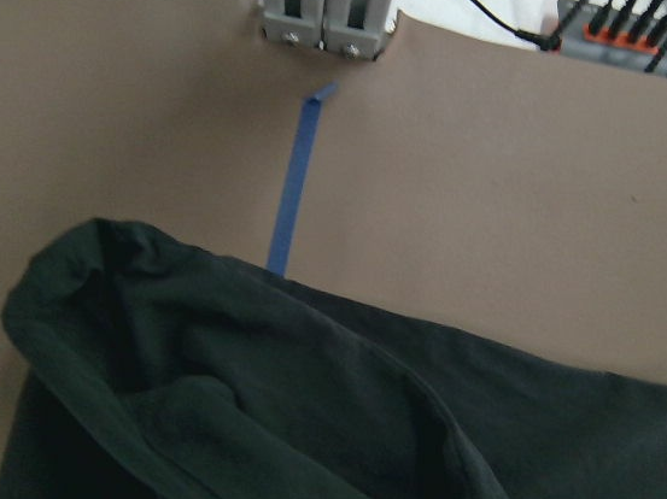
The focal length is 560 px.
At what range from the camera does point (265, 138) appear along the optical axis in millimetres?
296

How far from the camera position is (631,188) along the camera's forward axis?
0.998 ft

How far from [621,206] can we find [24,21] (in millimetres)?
337

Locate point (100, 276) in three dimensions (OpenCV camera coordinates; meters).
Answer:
(-0.099, 0.012, 0.241)

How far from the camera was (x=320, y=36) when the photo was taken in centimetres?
30.1

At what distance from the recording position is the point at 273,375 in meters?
0.26

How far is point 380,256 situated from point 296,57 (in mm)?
119

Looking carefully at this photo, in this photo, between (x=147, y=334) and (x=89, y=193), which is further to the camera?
(x=89, y=193)

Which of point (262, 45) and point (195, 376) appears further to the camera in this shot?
point (262, 45)

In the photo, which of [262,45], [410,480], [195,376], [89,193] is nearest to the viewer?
[195,376]

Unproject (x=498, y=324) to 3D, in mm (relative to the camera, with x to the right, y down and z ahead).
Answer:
(85, 39, 286)

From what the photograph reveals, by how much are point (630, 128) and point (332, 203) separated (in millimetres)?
175

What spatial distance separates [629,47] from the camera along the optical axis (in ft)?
1.31

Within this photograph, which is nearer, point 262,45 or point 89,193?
point 89,193

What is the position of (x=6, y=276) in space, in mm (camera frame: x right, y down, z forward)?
(-159, 13, 275)

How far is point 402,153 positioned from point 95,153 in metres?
0.16

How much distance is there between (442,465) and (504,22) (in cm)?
34.3

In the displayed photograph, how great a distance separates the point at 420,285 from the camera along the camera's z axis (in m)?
0.29

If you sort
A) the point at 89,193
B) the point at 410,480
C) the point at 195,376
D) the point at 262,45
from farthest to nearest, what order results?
the point at 262,45
the point at 89,193
the point at 410,480
the point at 195,376

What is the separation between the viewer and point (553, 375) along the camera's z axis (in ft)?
0.89

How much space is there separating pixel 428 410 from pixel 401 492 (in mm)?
39

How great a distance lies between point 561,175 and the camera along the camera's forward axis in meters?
0.30

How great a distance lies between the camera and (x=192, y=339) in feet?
0.81
